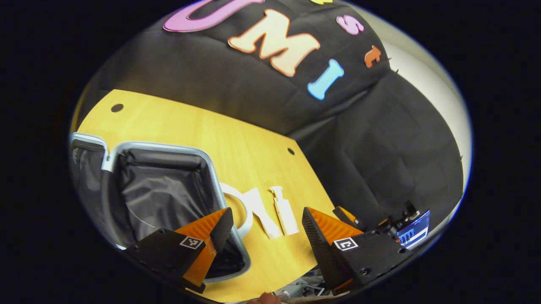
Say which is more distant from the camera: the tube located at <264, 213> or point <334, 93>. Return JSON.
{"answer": "point <334, 93>"}
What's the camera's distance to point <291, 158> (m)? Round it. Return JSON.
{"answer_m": 0.65}
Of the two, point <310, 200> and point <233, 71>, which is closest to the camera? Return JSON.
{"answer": "point <233, 71>"}
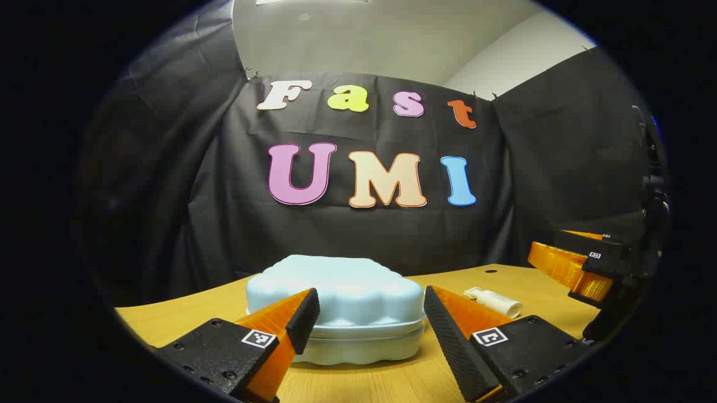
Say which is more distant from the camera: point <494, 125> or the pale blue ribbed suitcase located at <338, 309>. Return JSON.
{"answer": "point <494, 125>"}
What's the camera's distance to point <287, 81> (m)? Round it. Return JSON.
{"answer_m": 0.91}
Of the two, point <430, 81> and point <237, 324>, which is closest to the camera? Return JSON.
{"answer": "point <237, 324>"}
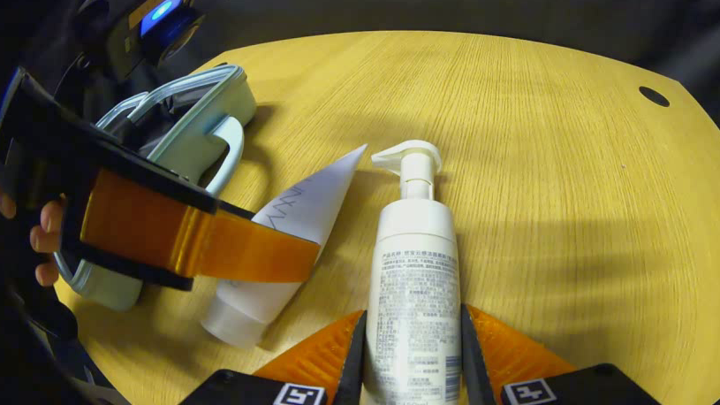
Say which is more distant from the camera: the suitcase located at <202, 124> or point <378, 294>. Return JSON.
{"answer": "suitcase located at <202, 124>"}
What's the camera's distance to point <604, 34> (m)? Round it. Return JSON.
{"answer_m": 0.27}
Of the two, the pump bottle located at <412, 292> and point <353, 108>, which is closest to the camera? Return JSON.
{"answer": "pump bottle located at <412, 292>"}
